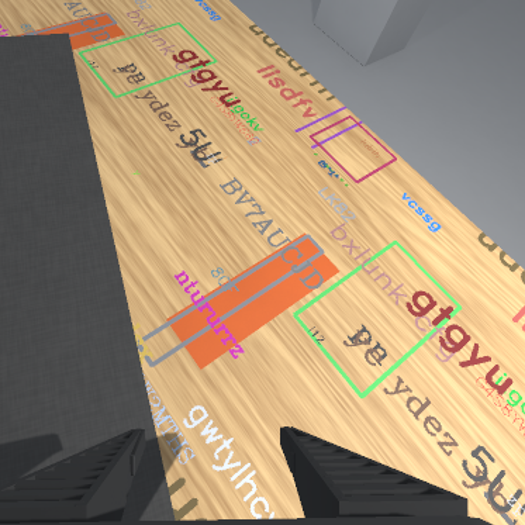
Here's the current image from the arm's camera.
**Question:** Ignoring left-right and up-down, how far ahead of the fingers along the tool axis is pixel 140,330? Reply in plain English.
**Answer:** Around 70 millimetres forward.

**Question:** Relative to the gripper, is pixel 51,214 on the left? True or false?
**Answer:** True.

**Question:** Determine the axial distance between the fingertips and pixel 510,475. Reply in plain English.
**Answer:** Around 56 millimetres to go.

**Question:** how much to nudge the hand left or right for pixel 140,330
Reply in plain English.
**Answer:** Probably 43 millimetres to the left.

